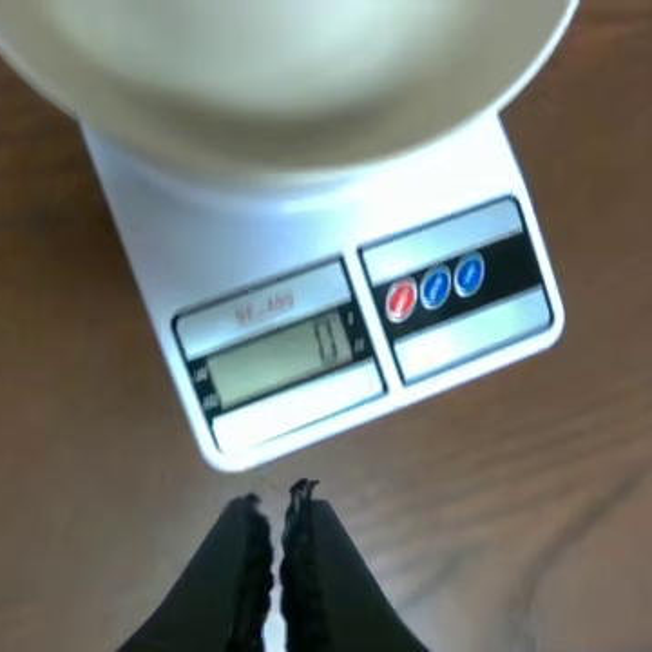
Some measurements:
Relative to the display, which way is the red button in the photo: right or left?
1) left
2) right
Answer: 2
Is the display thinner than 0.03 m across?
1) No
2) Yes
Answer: 2
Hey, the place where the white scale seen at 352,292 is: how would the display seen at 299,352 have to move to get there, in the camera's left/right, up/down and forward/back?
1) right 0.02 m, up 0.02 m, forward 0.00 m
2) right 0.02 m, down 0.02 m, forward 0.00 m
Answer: 1
